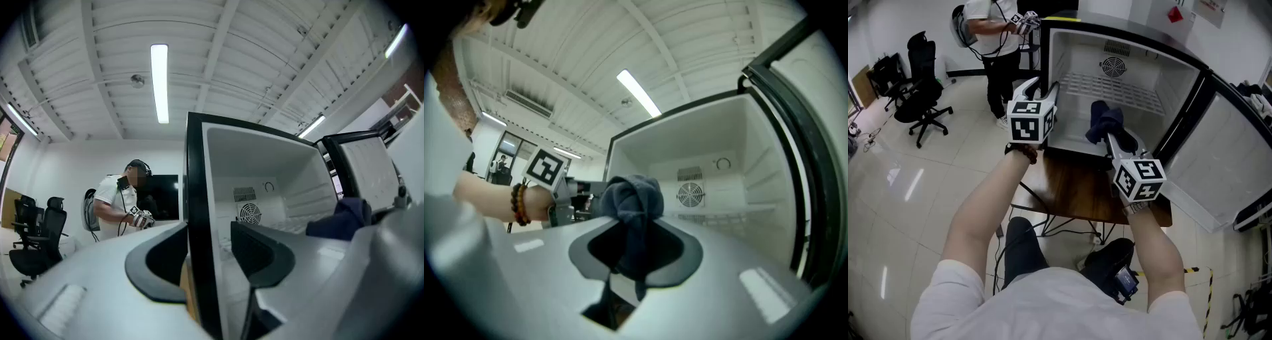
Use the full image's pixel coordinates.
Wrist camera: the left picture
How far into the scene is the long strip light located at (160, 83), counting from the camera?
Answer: 103.9 cm
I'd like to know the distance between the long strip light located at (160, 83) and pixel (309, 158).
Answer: 159.6 cm
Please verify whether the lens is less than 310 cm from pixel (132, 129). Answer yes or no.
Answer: Yes
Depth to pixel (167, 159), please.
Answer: 222.2 cm
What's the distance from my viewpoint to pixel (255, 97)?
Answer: 170.3 cm
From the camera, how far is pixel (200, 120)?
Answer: 15.6 cm
